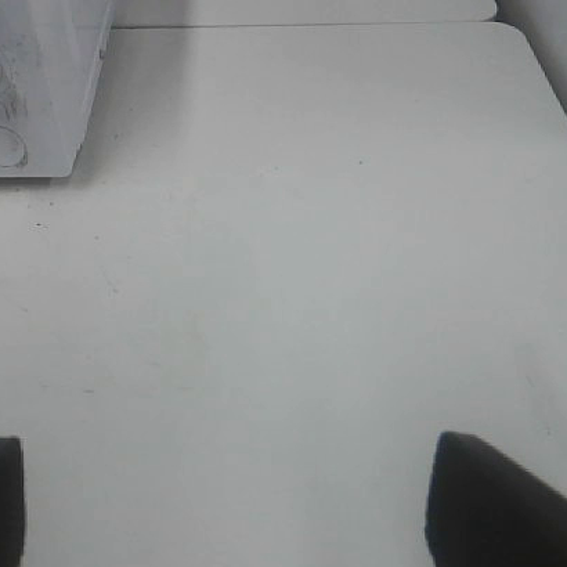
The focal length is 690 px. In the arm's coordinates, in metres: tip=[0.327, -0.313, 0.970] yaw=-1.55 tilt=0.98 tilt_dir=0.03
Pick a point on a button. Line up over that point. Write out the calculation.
Button: pixel (0, 145)
Going straight down, the gripper lands: below the image
Error right in the image ~ -0.158 m
Error up in the image ~ 0.339 m
Image right, in the arm's axes = (cos(yaw), sin(yaw)) = (cos(-1.55), sin(-1.55)) = (0.021, -1.000)
Image up, in the arm's axes = (-sin(yaw), cos(yaw)) = (1.000, 0.021)
Move = error right * image right + error up * image up = -0.158 * (0.021, -1.000) + 0.339 * (1.000, 0.021) = (0.336, 0.165) m
Goal = tip + move = (0.327, -0.313) + (0.336, 0.165) = (0.663, -0.148) m
Length of the move = sqrt(0.336**2 + 0.165**2) = 0.374 m
Lined up before moving (within 0.02 m)? 0.374 >= 0.02, so no
